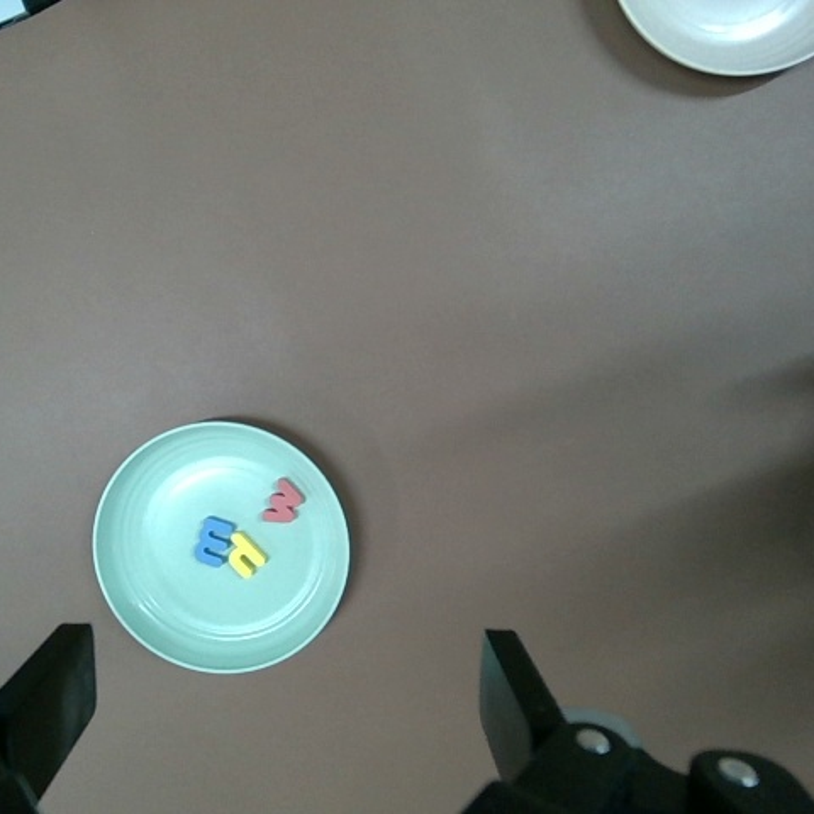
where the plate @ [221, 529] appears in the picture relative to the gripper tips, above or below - above
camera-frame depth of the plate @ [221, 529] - 0.518 m
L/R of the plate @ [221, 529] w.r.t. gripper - left
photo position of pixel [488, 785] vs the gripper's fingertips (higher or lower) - lower
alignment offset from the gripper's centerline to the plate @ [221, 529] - 0.077 m left; 0.060 m down
